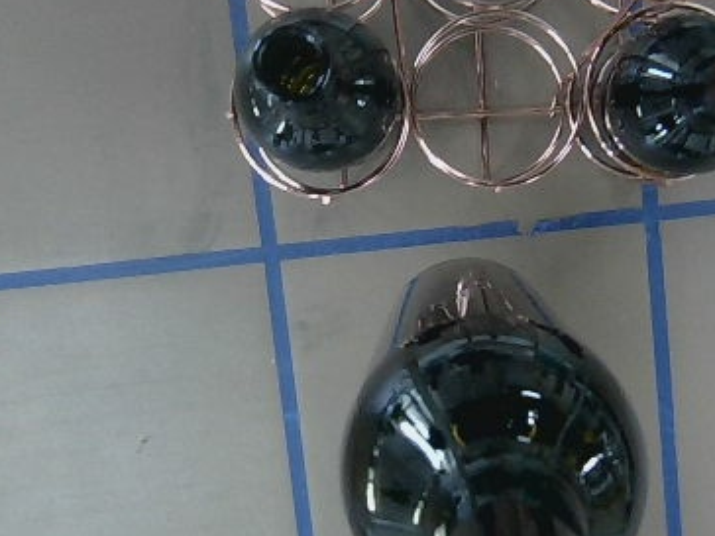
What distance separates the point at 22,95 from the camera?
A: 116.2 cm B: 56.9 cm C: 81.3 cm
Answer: B
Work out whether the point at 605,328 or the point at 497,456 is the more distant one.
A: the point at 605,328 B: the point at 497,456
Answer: A
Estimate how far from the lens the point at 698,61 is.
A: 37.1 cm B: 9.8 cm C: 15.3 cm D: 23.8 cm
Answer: A
